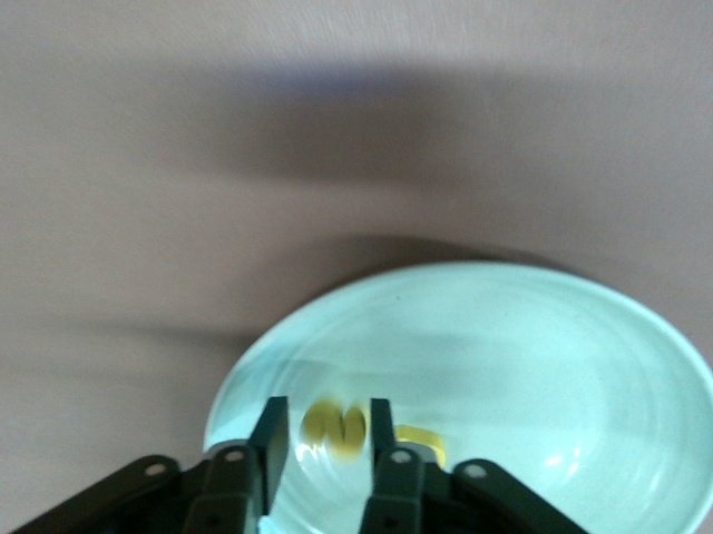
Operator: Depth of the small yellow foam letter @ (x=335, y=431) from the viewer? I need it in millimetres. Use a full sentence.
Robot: The range from the camera to the small yellow foam letter @ (x=335, y=431) is 171 millimetres.
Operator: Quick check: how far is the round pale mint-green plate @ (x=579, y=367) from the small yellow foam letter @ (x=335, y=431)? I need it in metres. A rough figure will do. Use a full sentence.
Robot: As the crow flies, the round pale mint-green plate @ (x=579, y=367) to the small yellow foam letter @ (x=335, y=431) is 0.10 metres.
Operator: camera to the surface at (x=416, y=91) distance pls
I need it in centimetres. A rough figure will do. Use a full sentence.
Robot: The camera is separated from the surface at (x=416, y=91) by 13 centimetres.
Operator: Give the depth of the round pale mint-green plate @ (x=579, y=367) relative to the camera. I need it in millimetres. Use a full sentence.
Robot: The round pale mint-green plate @ (x=579, y=367) appears at a camera distance of 167 millimetres.
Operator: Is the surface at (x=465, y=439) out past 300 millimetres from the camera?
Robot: no
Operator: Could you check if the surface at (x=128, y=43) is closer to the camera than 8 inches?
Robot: yes
